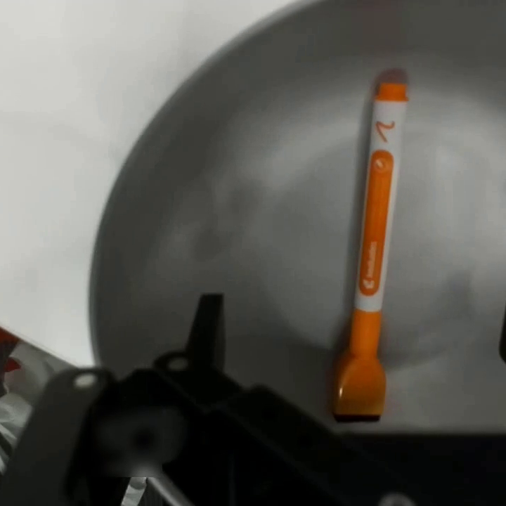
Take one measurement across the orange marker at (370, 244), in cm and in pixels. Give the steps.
Real size ≈ 11.8 cm
Endpoints: (357, 420), (383, 73)
Size in the image = √((383 - 357)² + (420 - 73)²) = 348 px
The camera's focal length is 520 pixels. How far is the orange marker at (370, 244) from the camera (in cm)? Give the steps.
Distance from the camera = focal length · real size / size in the image = 520 · 11.8 / 348 = 17.6 cm
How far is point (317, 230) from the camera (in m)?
0.182
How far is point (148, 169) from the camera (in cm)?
12.2
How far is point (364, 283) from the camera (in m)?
0.173
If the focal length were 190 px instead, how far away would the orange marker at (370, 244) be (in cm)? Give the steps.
Distance from the camera = focal length · real size / size in the image = 190 · 11.8 / 348 = 6.4 cm
